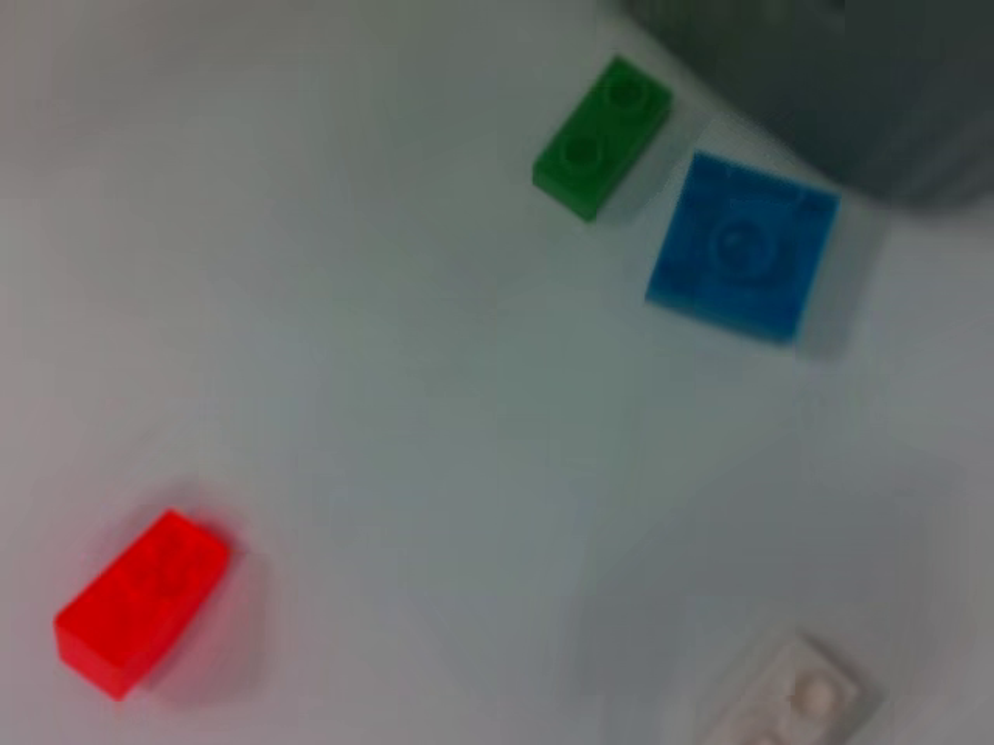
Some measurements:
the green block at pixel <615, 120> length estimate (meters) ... 0.033
